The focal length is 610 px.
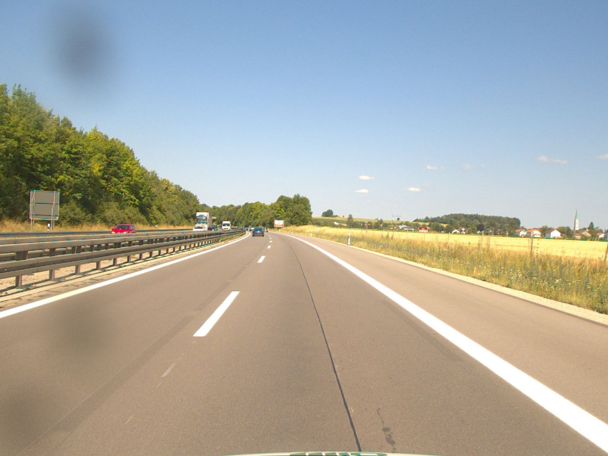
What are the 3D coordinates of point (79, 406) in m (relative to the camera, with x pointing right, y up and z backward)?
(-1.91, -1.44, -5.23)

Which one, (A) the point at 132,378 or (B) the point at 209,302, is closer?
(A) the point at 132,378

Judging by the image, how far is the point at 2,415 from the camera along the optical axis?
495 cm

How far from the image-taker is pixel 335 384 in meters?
6.00

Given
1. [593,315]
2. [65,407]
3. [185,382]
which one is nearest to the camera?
[65,407]

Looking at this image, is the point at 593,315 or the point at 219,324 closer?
the point at 219,324

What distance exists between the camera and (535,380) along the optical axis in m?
6.17

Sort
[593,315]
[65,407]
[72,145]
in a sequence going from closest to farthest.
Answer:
1. [65,407]
2. [593,315]
3. [72,145]

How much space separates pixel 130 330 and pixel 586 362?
605 cm

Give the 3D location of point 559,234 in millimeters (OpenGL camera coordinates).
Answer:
(9078, -218, -21735)

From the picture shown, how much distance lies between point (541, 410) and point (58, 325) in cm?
702

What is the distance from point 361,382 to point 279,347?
1.90 m

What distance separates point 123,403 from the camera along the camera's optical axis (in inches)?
207

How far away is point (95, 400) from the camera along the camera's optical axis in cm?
546

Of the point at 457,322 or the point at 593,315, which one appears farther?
the point at 593,315

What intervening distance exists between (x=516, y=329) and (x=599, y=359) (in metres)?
2.05

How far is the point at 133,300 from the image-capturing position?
12.5 metres

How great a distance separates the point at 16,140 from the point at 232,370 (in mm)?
63186

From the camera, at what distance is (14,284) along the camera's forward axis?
14.8 m

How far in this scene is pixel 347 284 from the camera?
641 inches

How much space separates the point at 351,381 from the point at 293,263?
1922 centimetres

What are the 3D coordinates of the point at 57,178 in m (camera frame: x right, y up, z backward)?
(-27.50, 5.28, -68.66)

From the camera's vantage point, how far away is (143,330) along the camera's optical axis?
8.98m
